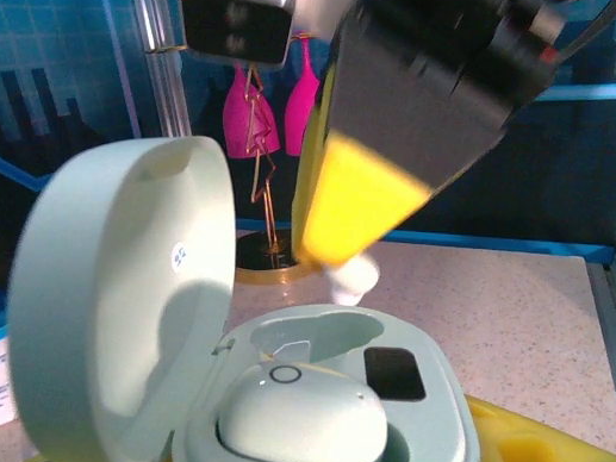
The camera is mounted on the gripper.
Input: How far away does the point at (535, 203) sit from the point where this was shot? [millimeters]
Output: The point at (535, 203) sits about 671 millimeters away.
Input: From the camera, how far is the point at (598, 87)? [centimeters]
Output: Roughly 58.8 centimeters.
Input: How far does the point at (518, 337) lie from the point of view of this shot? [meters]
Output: It's 0.463 meters away.
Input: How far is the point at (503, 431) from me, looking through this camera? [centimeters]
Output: Roughly 6.5 centimeters.
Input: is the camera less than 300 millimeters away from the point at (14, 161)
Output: no
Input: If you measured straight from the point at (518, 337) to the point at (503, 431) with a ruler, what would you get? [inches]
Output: About 17.6 inches.
